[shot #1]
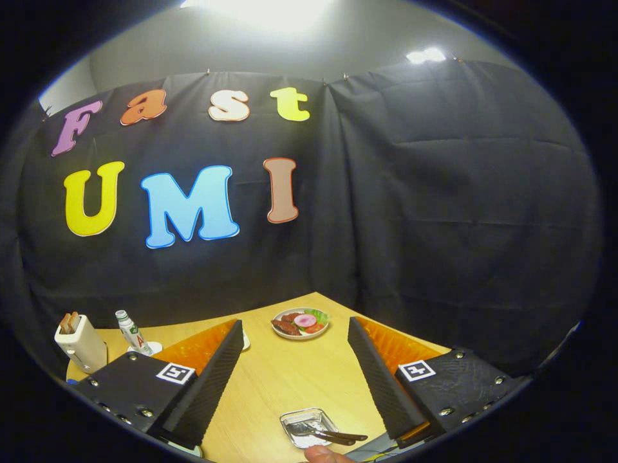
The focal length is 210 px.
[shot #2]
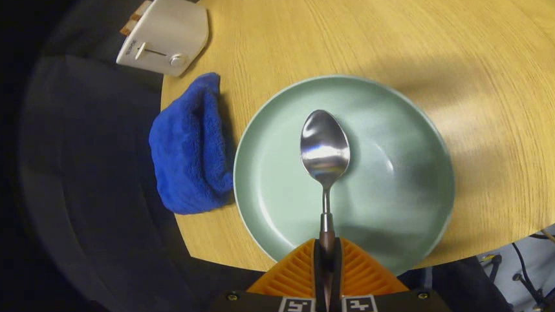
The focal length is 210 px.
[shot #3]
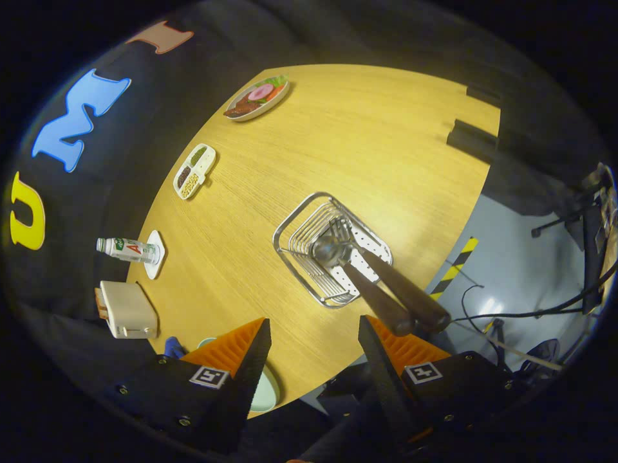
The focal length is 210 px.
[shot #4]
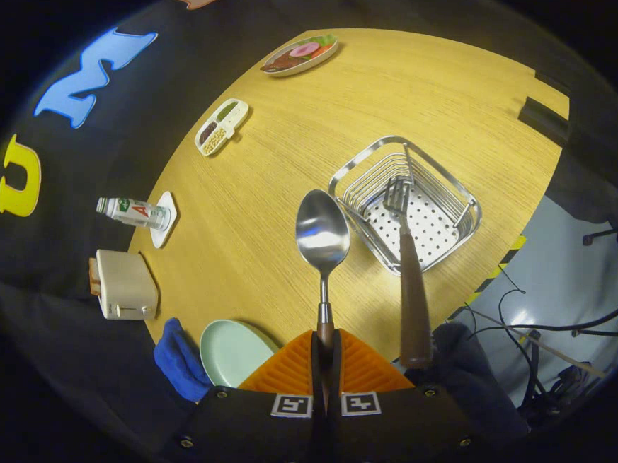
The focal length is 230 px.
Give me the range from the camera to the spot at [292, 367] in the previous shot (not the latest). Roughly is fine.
~240 millimeters

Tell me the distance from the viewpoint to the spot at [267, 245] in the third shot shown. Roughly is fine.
~320 millimeters

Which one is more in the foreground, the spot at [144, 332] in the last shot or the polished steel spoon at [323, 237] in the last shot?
The polished steel spoon at [323, 237] in the last shot

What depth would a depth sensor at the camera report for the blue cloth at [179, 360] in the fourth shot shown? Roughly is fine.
~305 millimeters

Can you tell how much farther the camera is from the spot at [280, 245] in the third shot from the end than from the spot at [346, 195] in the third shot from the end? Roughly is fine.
~30 millimeters

